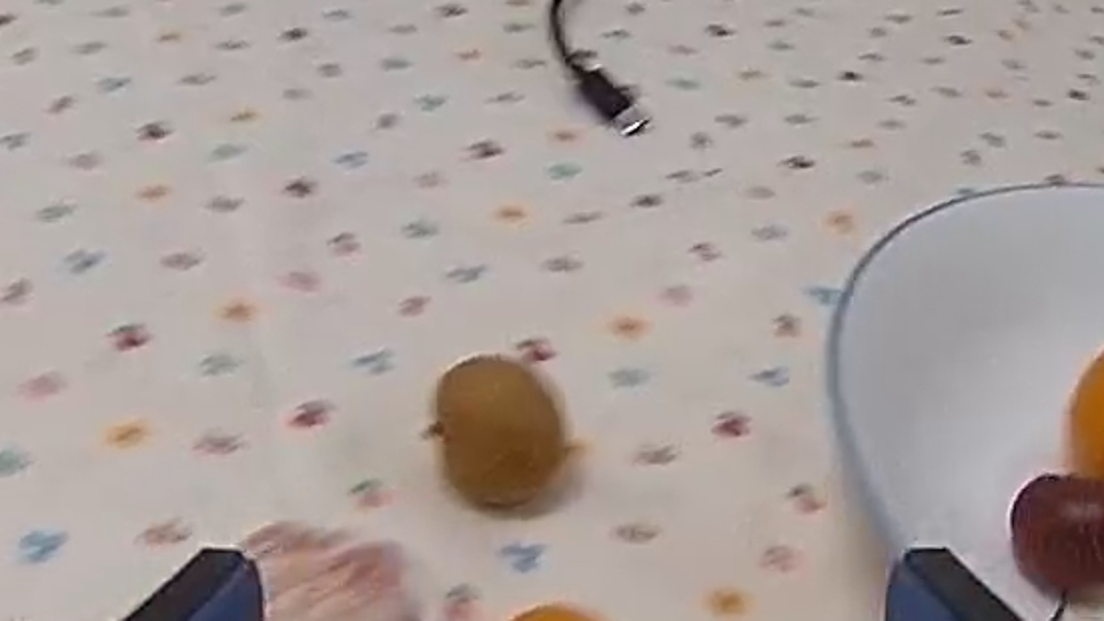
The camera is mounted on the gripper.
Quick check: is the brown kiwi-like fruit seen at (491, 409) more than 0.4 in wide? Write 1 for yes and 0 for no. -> 1
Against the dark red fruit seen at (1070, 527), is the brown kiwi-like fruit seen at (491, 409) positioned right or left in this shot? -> left
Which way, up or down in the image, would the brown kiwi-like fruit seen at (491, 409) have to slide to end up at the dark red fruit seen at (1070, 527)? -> down
